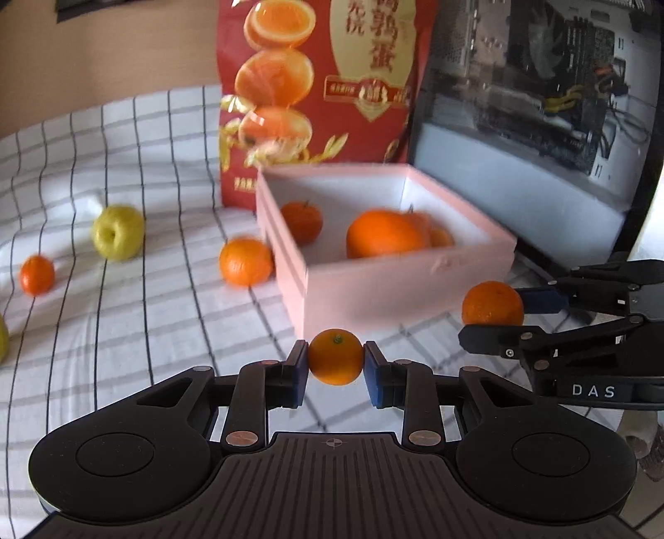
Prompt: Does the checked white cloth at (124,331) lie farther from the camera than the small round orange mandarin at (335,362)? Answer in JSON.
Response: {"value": true}

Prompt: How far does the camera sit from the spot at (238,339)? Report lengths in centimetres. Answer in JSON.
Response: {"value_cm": 21.8}

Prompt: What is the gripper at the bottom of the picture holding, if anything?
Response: A small round orange fruit.

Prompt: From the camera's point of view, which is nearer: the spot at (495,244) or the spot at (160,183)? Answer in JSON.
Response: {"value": "spot at (495,244)"}

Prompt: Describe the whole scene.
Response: Orange and yellow-green fruits are spread on a white cloth with dark grid lines, and more orange fruits sit in an open pale pink box. Behind the box are a red package with Chinese writing and a computer case with its inner parts visible. A black gripper in the foreground holds a small orange fruit, and a second black gripper reaches in from the right by another orange fruit.

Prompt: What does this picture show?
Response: A black gripper holds a small orange fruit above a checked white cloth, with a pink box of orange fruit behind it and another gripper at the right.

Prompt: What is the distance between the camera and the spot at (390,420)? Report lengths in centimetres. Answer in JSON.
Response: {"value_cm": 17.6}

